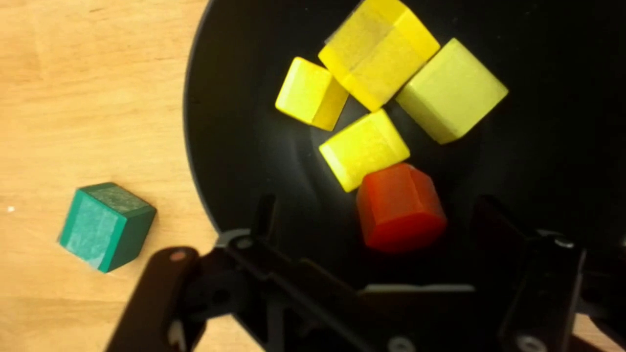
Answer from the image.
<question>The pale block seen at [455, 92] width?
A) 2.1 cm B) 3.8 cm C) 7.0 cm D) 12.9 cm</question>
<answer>B) 3.8 cm</answer>
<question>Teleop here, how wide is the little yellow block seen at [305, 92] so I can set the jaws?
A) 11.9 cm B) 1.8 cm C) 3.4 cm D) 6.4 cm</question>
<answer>C) 3.4 cm</answer>
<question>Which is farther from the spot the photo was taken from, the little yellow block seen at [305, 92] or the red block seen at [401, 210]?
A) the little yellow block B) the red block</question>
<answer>A) the little yellow block</answer>
